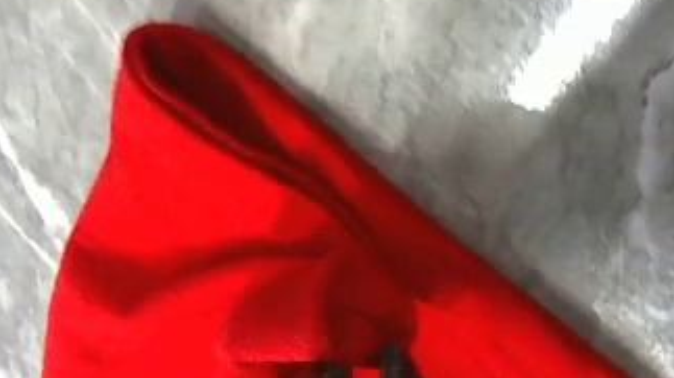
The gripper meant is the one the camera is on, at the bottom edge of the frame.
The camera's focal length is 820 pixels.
is the red cloth at pixel (x=241, y=249) more right than the gripper fingers

nope

the depth at the red cloth at pixel (x=241, y=249)?

178 mm

